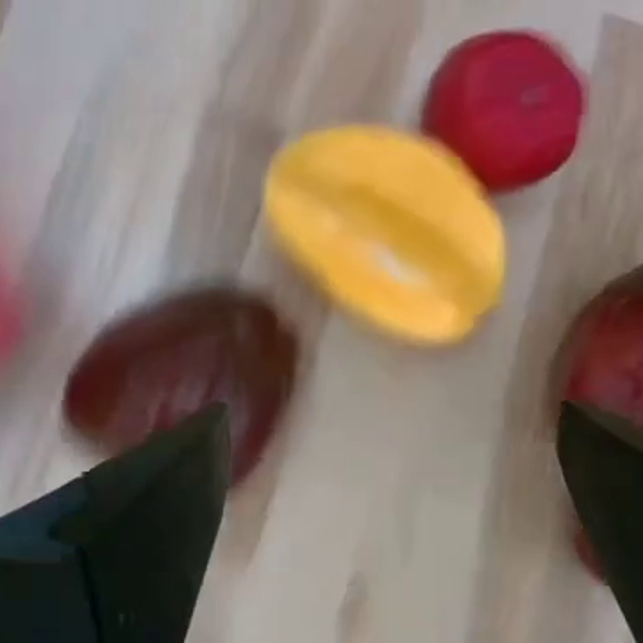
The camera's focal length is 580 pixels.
1. Keeping the yellow fruit near x=384, y=220 where it is, which way must the dark red fruit near x=200, y=349 be moved to reach it, right or left?
right
2. In the wrist camera image, which vertical direction is the yellow fruit near x=384, y=220 from the dark red fruit near x=200, y=349? Reply with down or up.
up
